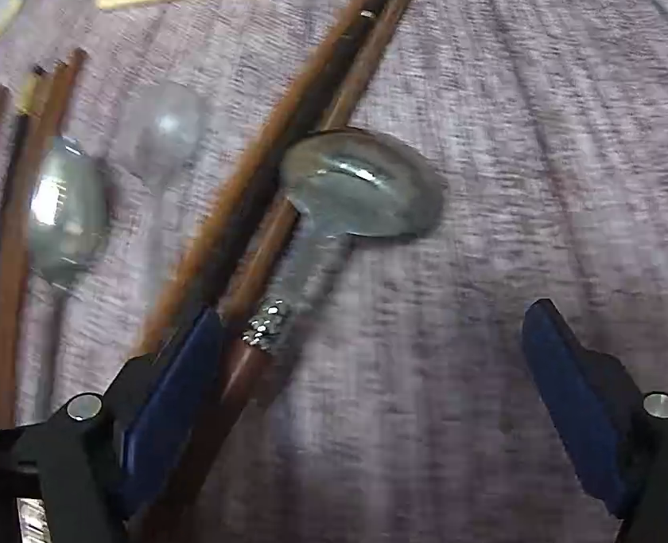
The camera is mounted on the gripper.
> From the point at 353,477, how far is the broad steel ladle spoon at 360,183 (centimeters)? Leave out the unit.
7.7
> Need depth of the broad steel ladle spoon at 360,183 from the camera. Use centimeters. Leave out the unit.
13.0
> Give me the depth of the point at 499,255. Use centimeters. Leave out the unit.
13.4
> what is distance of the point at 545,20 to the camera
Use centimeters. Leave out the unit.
17.4
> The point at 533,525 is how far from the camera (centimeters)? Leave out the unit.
10.1
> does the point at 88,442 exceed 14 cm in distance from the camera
no
